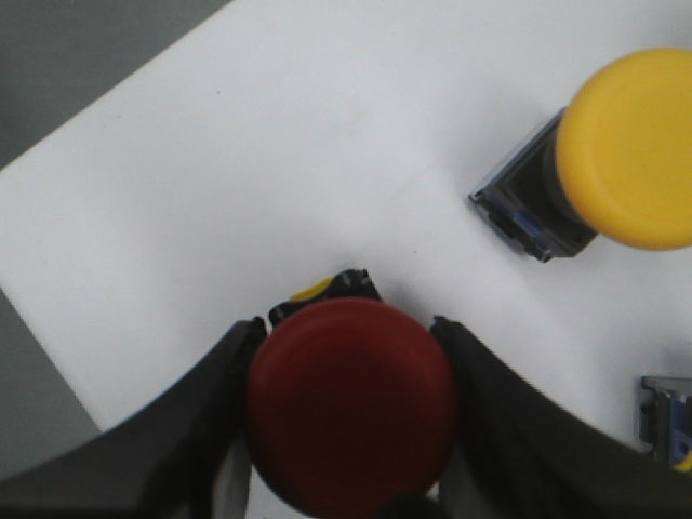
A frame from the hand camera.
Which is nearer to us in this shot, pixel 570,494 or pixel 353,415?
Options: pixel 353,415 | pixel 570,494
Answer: pixel 570,494
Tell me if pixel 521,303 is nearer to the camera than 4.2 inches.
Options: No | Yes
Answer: No
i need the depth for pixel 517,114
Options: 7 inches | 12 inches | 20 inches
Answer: 7 inches
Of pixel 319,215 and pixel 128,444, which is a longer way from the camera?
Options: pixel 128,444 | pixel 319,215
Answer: pixel 319,215
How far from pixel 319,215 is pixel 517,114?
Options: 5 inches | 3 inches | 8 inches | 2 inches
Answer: 3 inches
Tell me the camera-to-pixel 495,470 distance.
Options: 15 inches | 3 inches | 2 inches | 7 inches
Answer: 3 inches
